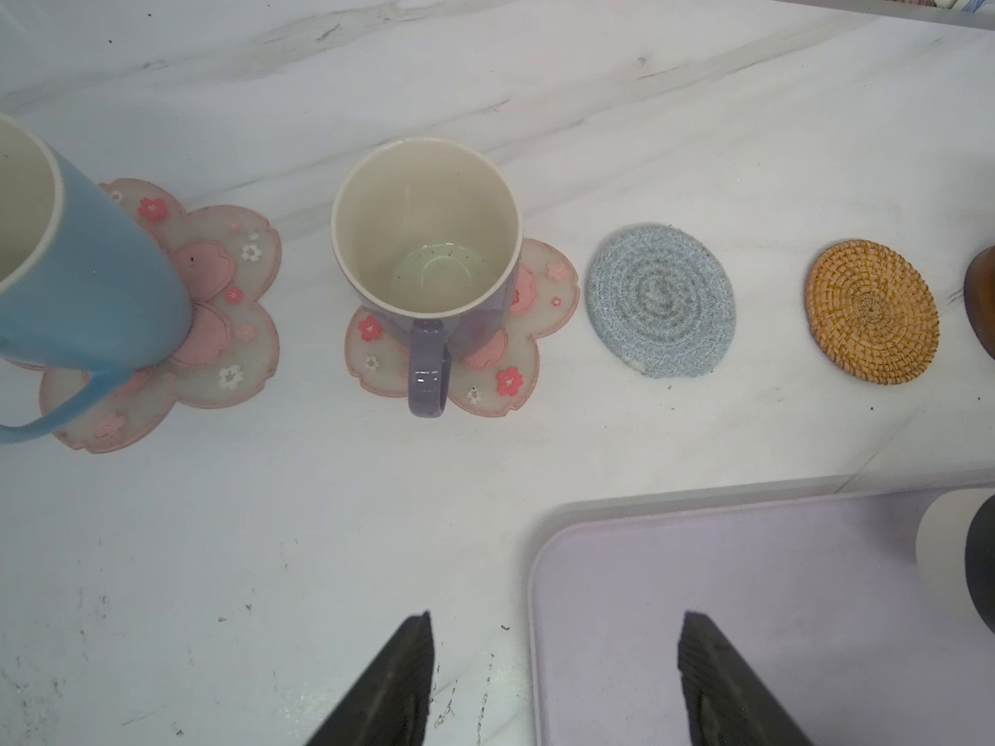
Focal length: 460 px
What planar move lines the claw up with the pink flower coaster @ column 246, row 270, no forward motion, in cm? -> left by 19.2, then up by 2.0
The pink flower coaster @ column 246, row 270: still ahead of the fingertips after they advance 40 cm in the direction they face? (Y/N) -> N
